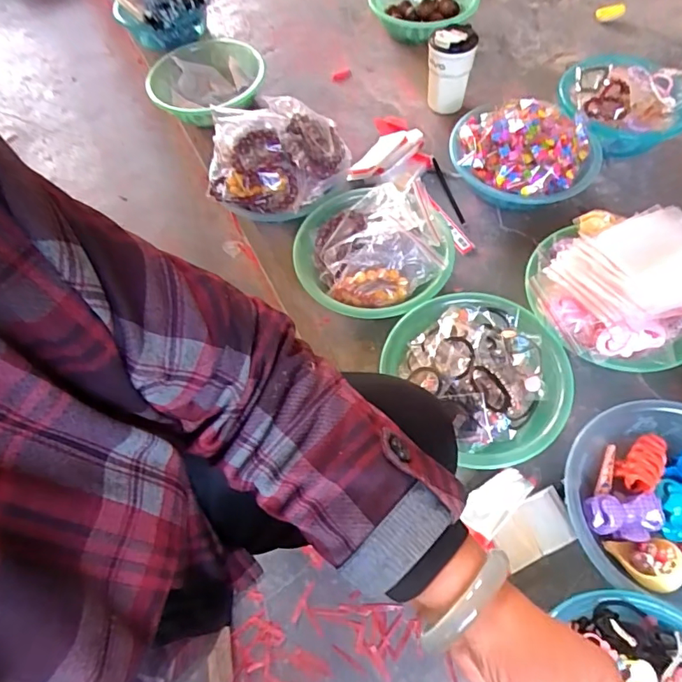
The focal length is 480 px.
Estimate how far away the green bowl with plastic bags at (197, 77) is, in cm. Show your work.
Edges: (145, 81), (264, 81)
True span ~ 25.9 cm
Span in pixels = 264 - 145 = 119 px
Distance = focal length * true span / span in pixels = 480 * 25.9 / 119 = 104.5 cm
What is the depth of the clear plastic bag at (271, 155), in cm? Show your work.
Edges: (211, 159), (351, 158)
True span ~ 23.6 cm
Span in pixels = sqrt((351 - 211)**2 + (159 - 158)**2) = 140 px
Distance = focal length * true span / span in pixels = 480 * 23.6 / 140 = 80.9 cm
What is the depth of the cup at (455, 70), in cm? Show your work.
Edges: (453, 24), (451, 114)
True span ~ 17.0 cm
Span in pixels = sqrt((453 - 451)**2 + (114 - 24)**2) = 90 px
Distance = focal length * true span / span in pixels = 480 * 17.0 / 90 = 90.7 cm
